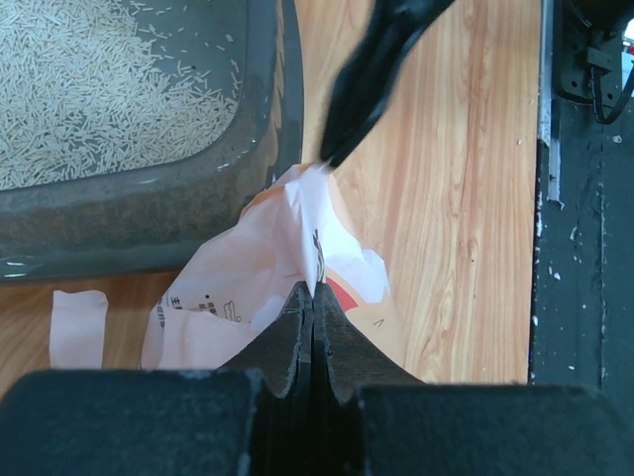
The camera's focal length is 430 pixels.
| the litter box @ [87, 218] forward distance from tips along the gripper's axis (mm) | 41 |
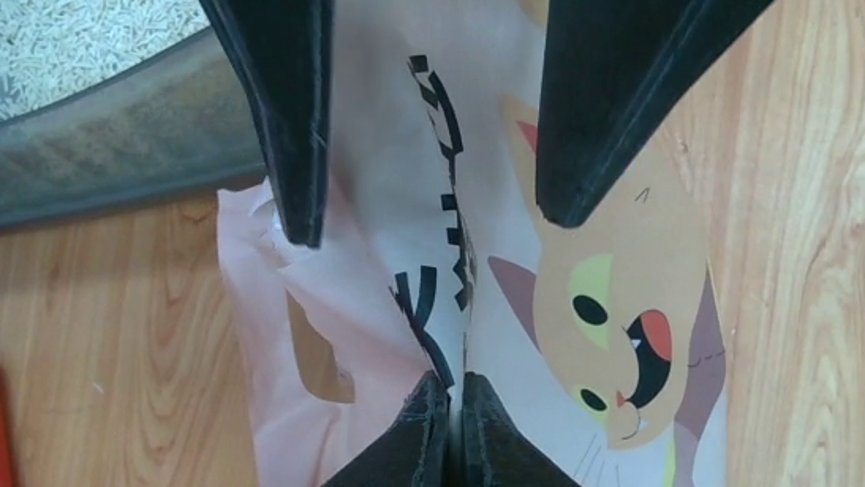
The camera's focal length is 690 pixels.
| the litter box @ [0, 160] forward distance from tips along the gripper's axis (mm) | 119 |
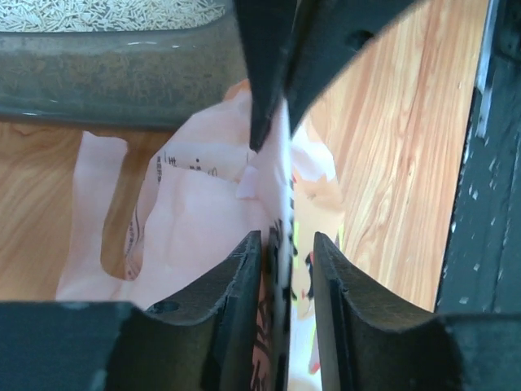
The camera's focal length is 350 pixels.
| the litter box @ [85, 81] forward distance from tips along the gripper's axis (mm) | 85 |
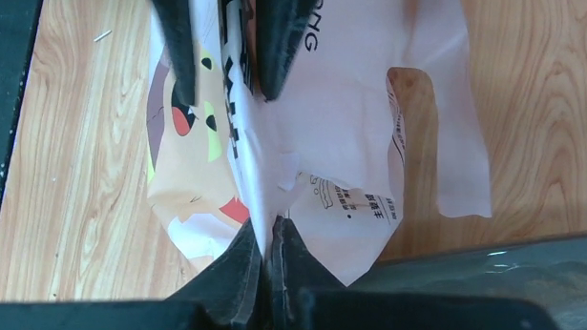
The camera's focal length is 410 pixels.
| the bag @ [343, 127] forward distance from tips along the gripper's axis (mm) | 41 |
